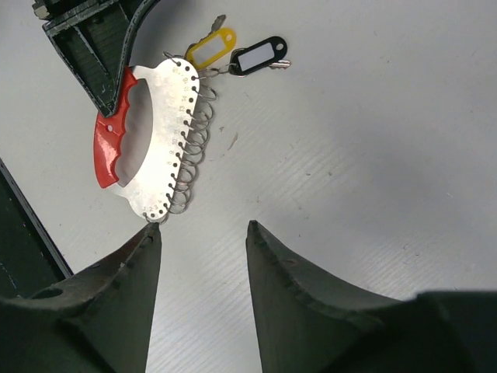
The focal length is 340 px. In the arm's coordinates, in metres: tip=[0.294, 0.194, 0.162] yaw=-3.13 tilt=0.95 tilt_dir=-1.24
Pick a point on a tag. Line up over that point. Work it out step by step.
Tag: pixel (255, 57)
Where the gripper would land: (275, 210)
Offset right in the picture ≈ -0.015 m
Offset up in the picture ≈ 0.130 m
Picture right, in the arm's axes = (cos(yaw), sin(yaw)) = (cos(-3.13), sin(-3.13)) = (-1.000, -0.012)
Picture up, in the arm's axes = (-sin(yaw), cos(yaw)) = (0.012, -1.000)
Move = offset right × picture right + offset up × picture up = -0.015 × (-1.000, -0.012) + 0.130 × (0.012, -1.000) = (0.017, -0.130) m
New position = tip + move = (0.294, 0.194) + (0.017, -0.130) = (0.311, 0.064) m
Length of the move = √(0.017² + (-0.130)²) = 0.131 m
Lined up to begin with (within 0.02 m)? 0.131 ≥ 0.02, so no
